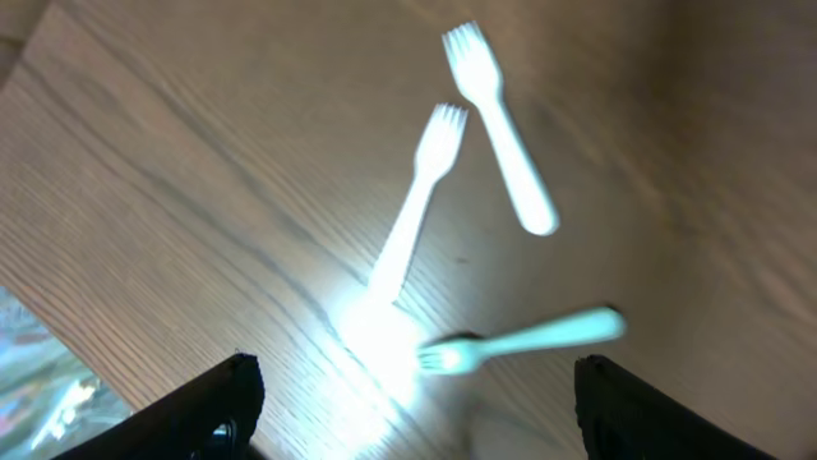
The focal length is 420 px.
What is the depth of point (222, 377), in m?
0.084
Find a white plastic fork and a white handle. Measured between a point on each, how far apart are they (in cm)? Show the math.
White plastic fork: at (475, 68), depth ≈ 30.9 cm
White handle: at (531, 202), depth ≈ 31.1 cm
Gap in the image plane ≈ 10.9 cm
Depth gap = 31.1 − 30.9 = 0.2 cm
Straight-line distance = √(gap in the image plane² + depth gap²) = √(10.9² + 0.2²) = 10.9 cm
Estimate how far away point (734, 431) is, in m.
0.307
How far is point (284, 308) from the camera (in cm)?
36.0
